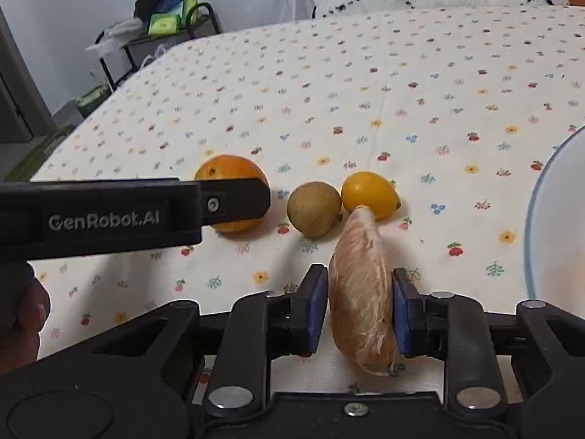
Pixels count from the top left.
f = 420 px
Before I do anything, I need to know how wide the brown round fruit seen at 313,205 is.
The brown round fruit seen at 313,205: about 1.0 inches.
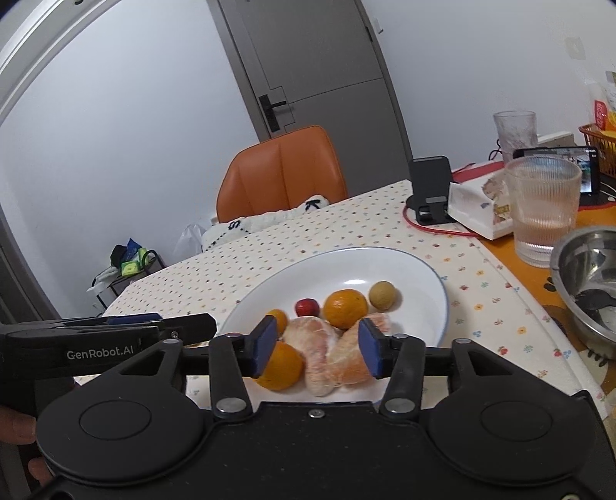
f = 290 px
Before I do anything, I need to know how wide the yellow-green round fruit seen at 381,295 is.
The yellow-green round fruit seen at 381,295: about 1.0 inches.
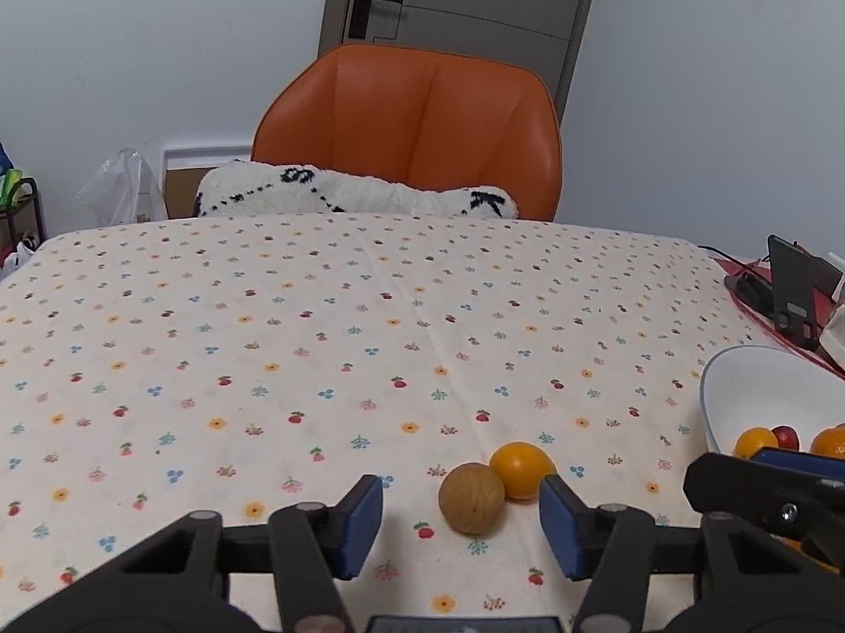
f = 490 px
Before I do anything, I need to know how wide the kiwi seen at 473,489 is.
The kiwi seen at 473,489: about 1.0 inches.
